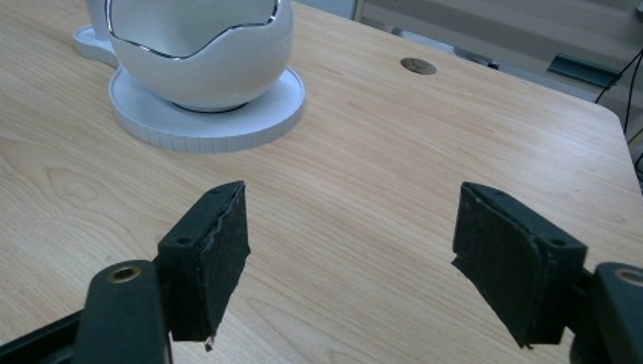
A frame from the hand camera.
Distance, the white egg-shaped bowl at (x=202, y=55) to the surface at (x=403, y=43), in millimetres?
364 mm

Distance, the surface at (x=513, y=153) to the surface at (x=198, y=68), in millimetres?
286 mm

Distance, the surface at (x=83, y=188) to the surface at (x=363, y=129), in millimetres?
221 mm

Distance, the surface at (x=354, y=325) to the surface at (x=158, y=211), in millimetres?
136 mm

